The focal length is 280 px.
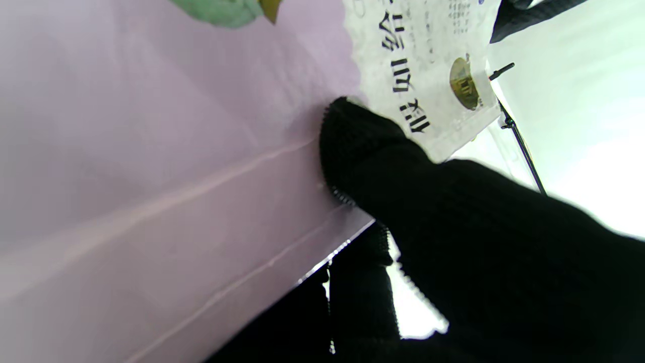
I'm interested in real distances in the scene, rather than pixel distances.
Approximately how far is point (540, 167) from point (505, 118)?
301mm

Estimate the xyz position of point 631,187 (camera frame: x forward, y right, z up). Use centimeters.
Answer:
(99.7, 118.6, -2.5)

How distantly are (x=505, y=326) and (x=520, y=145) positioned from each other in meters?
1.179

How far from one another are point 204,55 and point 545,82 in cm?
125.6

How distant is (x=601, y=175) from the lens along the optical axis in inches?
40.33

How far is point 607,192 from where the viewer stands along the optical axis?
1040mm

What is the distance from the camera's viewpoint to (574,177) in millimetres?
1061

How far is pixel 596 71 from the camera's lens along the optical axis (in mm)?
885

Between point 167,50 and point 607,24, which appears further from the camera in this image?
point 607,24

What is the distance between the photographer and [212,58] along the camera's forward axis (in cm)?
8.2

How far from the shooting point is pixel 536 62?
93.6 centimetres

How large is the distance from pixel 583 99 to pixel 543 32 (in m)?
0.276

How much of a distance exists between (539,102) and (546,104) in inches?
0.93

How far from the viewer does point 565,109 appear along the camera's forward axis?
3.184 ft

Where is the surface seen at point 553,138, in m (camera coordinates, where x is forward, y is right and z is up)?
(1.024, 0.909, 0.159)

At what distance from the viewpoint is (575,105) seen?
954 mm

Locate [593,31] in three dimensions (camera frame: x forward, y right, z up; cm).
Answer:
(84.1, 88.1, 46.8)

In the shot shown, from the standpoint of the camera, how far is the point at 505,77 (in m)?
0.982

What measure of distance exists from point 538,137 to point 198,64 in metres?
1.313
